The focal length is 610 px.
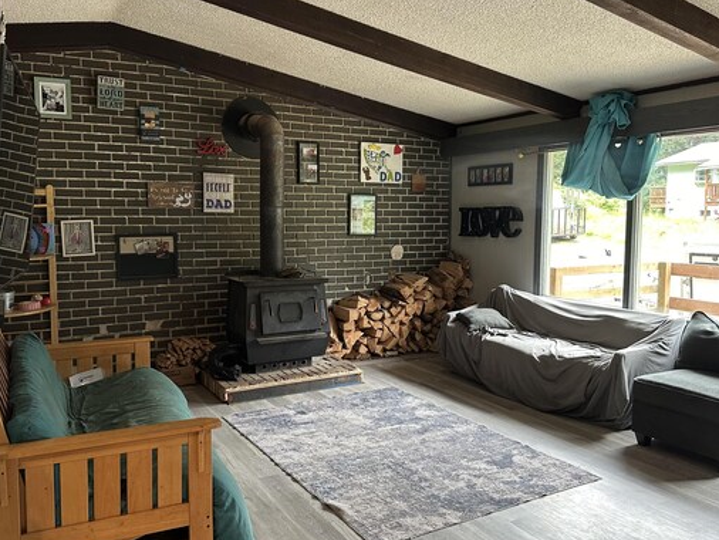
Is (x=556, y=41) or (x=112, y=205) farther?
(x=112, y=205)

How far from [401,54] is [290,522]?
9.94 ft

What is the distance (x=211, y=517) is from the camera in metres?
2.51

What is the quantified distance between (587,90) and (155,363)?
4.19m

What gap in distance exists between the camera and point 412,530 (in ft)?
8.95

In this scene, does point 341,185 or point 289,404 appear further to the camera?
point 341,185

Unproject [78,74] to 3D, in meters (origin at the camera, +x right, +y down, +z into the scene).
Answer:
(-2.21, -1.54, 4.75)

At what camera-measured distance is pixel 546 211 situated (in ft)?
18.4

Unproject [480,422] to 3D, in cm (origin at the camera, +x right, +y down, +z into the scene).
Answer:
(83, 105, 417)

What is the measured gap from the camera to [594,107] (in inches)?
190

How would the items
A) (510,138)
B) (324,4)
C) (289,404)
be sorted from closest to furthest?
(324,4), (289,404), (510,138)

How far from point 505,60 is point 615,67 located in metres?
0.76

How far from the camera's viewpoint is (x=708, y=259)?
172 inches

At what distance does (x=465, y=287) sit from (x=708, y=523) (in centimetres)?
382

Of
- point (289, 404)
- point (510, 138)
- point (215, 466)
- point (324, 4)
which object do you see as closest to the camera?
point (215, 466)

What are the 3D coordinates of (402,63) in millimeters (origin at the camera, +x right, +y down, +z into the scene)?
(302, -1440, 4188)

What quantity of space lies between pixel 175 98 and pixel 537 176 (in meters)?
3.32

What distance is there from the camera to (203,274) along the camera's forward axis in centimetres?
534

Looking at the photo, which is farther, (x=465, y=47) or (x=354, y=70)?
(x=354, y=70)

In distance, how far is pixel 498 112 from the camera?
5.80 m

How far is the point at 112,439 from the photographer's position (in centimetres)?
234

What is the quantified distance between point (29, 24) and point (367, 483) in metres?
3.98

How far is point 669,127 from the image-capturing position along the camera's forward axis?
4343 millimetres
